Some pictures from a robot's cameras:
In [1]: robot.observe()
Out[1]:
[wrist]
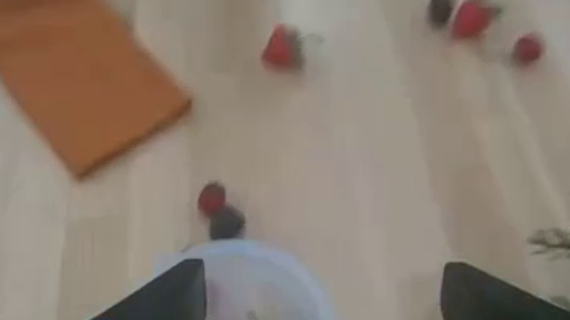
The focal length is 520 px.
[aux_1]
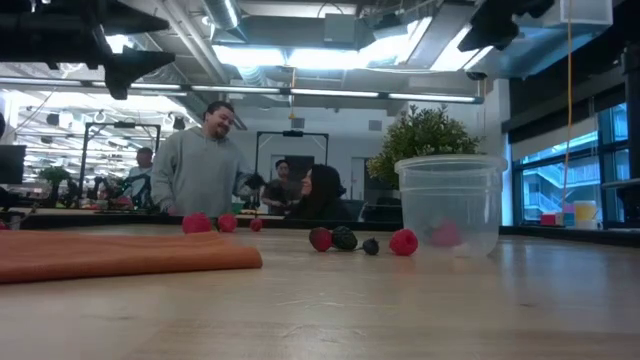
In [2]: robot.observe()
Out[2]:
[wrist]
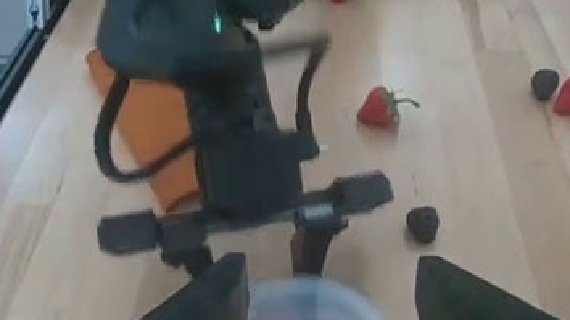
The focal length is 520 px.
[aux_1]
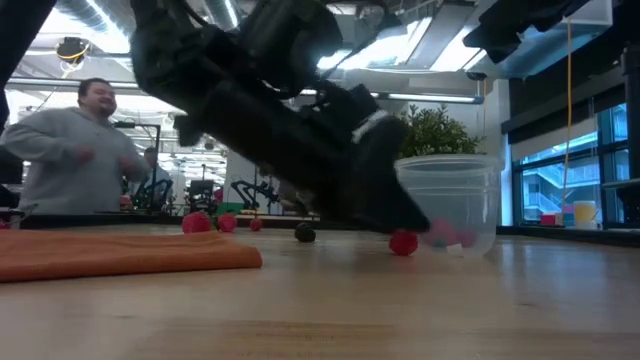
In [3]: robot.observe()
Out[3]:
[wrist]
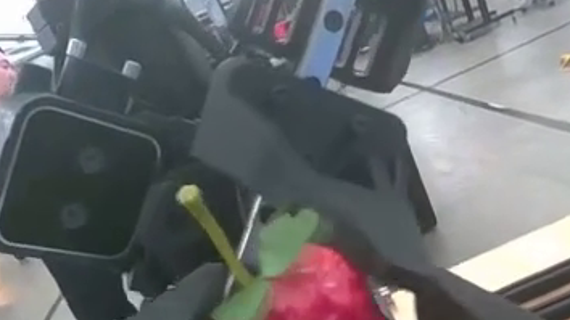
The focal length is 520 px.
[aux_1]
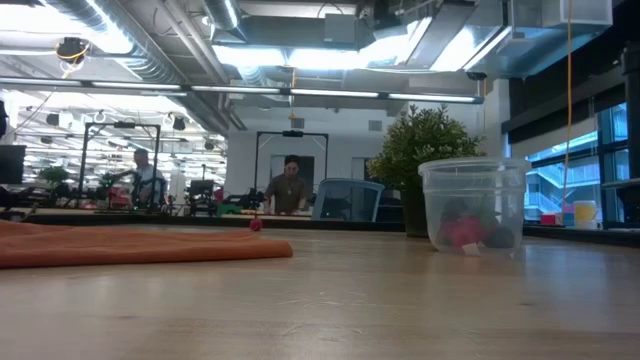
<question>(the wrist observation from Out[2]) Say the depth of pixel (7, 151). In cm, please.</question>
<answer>Roughly 48.6 centimetres.</answer>
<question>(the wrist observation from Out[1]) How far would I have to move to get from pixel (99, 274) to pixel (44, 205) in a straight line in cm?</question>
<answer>Roughly 7.7 centimetres in a straight line.</answer>
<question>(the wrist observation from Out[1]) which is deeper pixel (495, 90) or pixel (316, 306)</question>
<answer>Pixel (495, 90) is further away.</answer>
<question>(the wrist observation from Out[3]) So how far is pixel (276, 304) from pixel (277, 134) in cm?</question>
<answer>Around 5.5 centimetres.</answer>
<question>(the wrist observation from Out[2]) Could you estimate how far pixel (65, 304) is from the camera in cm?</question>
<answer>I'd estimate 36.9 centimetres.</answer>
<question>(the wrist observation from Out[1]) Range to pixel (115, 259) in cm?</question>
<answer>It's about 37.0 centimetres away.</answer>
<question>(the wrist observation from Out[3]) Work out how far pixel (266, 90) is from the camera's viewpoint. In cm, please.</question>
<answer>Approximately 14.5 centimetres.</answer>
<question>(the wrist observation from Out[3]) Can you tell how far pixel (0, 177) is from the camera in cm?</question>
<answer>Approximately 14.7 centimetres.</answer>
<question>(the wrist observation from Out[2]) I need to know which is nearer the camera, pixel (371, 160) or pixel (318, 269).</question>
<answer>That's pixel (318, 269).</answer>
